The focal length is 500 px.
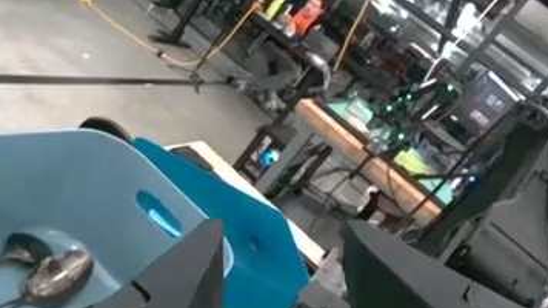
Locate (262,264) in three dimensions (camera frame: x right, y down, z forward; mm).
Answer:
(-17, 153, 694)

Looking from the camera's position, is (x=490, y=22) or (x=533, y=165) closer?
(x=533, y=165)

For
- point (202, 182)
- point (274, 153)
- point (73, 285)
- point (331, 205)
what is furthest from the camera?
point (331, 205)

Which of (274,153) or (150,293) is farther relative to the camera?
(274,153)

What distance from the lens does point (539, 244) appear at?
0.397 meters

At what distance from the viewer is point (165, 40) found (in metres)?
4.486

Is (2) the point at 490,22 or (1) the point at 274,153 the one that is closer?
(1) the point at 274,153

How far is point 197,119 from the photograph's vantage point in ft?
11.417

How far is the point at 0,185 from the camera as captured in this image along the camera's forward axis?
1.232 ft

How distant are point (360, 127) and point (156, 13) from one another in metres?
3.354

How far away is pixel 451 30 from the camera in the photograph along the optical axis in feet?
14.773

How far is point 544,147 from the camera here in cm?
44.7

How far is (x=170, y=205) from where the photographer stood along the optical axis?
0.463 metres

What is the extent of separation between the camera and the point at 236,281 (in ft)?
1.775

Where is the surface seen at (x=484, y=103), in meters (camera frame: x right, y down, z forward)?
(1.323, -0.316, 3.250)

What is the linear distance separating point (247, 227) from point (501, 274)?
394 mm

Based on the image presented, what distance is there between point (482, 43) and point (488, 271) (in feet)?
14.715

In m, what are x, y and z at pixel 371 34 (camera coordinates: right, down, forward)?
(0.881, -1.088, 4.623)

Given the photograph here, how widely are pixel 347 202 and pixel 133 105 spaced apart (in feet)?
4.812

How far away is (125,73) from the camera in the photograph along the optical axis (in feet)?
10.913

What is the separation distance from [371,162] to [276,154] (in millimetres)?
818

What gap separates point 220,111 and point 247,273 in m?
3.448

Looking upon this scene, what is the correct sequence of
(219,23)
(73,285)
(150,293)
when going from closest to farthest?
(150,293), (73,285), (219,23)
